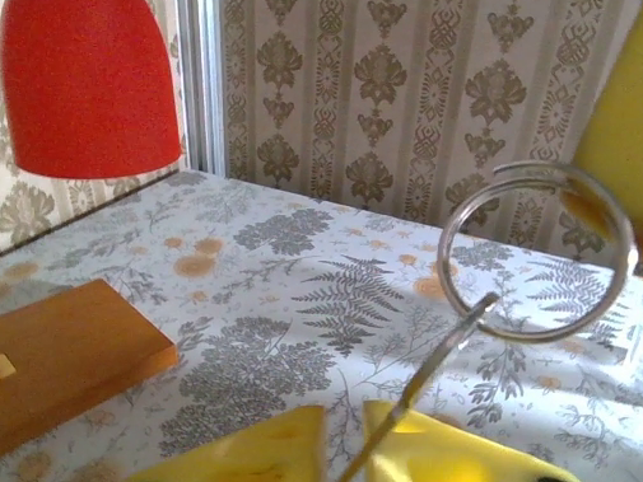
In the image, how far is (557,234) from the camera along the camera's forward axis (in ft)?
1.977

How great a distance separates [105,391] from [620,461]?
1.140 feet

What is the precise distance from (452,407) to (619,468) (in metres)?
0.110

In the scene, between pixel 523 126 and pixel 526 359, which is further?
pixel 523 126

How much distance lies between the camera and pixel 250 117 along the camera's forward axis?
724mm

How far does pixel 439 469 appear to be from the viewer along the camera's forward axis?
7.1cm

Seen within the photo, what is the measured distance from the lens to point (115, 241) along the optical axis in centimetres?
53.4

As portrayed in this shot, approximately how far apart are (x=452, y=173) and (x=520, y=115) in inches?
4.21

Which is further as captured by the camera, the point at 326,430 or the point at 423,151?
the point at 423,151

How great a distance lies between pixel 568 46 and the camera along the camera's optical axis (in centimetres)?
51.5

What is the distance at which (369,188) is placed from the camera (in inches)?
27.09

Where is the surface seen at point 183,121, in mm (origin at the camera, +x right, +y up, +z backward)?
(-198, 172, -720)

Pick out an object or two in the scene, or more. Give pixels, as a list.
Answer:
- wire key ring [522, 336]

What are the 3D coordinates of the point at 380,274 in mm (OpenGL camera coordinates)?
(60, -34, -505)

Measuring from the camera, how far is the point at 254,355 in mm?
390

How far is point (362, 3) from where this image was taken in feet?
1.931

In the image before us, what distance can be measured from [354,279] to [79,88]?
319 millimetres

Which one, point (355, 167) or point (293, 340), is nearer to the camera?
point (293, 340)
